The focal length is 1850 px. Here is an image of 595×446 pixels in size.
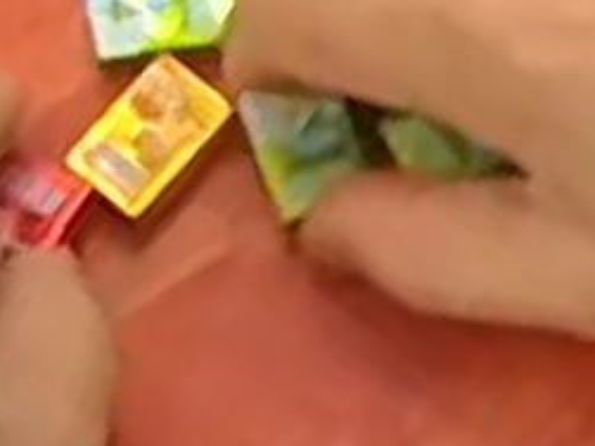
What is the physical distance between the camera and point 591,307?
262 mm

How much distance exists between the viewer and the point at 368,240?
28.5 cm

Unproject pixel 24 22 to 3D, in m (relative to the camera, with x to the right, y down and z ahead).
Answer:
(-0.048, -0.035, 0.330)

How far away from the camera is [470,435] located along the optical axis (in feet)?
0.977

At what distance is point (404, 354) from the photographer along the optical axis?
30.2 cm

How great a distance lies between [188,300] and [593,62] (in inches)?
3.68

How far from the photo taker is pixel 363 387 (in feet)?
0.988

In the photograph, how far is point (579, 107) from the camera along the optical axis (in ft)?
0.796

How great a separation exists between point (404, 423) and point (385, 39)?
7.3 centimetres

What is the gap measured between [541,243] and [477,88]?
0.102 ft

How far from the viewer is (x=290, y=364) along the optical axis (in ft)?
0.994

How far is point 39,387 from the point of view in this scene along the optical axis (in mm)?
250

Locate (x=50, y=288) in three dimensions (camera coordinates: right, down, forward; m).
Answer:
(-0.036, 0.010, 0.273)

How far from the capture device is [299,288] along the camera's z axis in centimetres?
30.6

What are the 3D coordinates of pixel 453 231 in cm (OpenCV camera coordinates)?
(2.3, 0.1, 27.6)
